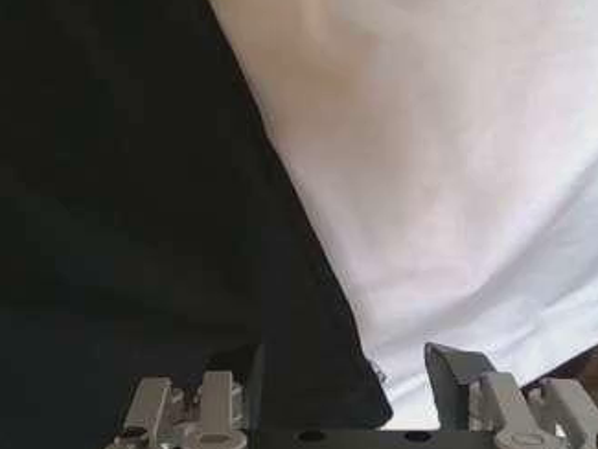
est. distance the surface at (552, 177) to the surface at (56, 133) (inches): 7.3
point-to-point distance the surface at (370, 54)–the surface at (278, 175) (inches): 2.1
camera range to the surface at (552, 177) (inches): 10.2
the surface at (56, 133) depth (from camera) (inches): 10.7
camera range to the surface at (278, 175) (inches): 10.2
distance the surface at (70, 245) to the surface at (122, 118) (inches): 2.0
the surface at (70, 245) depth estimate (inches): 10.7
